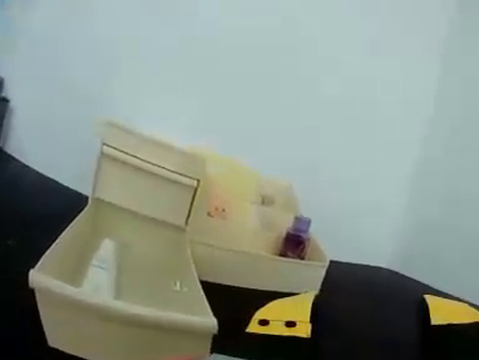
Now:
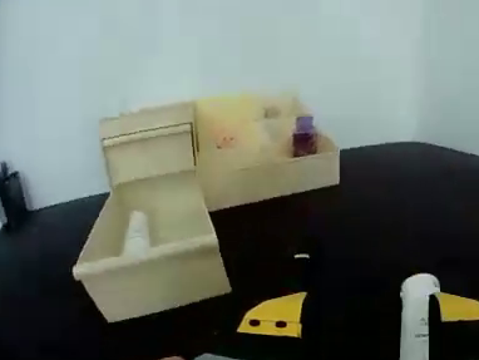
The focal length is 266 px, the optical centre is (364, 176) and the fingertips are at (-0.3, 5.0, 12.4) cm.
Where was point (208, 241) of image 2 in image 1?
[193, 323]
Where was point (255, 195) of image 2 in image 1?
[232, 279]
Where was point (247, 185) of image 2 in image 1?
[229, 266]
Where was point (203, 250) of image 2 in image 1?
[178, 330]
